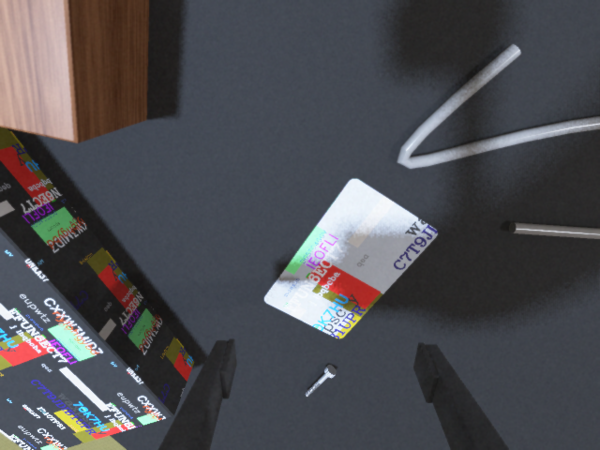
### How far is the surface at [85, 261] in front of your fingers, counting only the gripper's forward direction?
40 millimeters

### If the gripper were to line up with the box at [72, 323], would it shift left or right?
left

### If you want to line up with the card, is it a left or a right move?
right

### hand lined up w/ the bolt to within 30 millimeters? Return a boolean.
false

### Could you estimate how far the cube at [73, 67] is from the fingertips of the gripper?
124 millimeters

